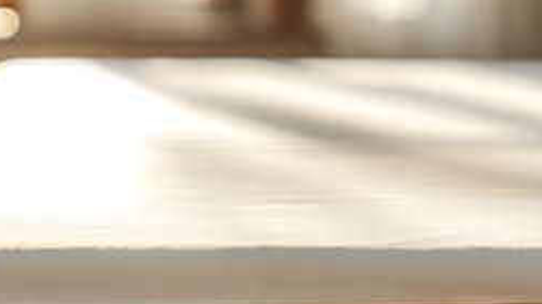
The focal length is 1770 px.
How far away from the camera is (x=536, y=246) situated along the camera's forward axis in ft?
3.65

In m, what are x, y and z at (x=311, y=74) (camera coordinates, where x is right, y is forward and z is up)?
(0.06, 2.82, 0.12)

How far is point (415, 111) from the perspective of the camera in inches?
84.2

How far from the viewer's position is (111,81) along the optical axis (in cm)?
263

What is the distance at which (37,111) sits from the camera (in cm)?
209

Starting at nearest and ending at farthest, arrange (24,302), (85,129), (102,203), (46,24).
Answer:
(24,302)
(102,203)
(85,129)
(46,24)

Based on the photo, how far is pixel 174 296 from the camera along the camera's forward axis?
1.09 metres

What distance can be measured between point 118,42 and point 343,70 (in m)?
2.39

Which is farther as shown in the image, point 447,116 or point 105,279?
point 447,116

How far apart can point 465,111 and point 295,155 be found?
512 millimetres

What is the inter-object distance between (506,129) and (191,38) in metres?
3.35

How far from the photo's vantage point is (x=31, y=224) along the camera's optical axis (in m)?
1.18

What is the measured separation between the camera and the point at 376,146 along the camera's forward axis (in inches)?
69.0

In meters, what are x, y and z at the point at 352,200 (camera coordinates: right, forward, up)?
(0.06, 1.33, -0.04)

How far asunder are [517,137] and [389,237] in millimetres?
696

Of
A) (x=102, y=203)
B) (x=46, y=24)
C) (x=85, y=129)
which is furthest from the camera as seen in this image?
(x=46, y=24)

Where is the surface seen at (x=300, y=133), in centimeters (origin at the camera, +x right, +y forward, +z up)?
(3, 189, 2)

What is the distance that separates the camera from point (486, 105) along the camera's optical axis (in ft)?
7.23

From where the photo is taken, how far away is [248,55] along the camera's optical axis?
5.23m

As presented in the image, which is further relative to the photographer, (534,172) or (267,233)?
(534,172)

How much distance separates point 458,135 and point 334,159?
0.81 ft

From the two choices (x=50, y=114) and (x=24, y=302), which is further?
(x=50, y=114)

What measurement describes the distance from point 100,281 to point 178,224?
119 mm
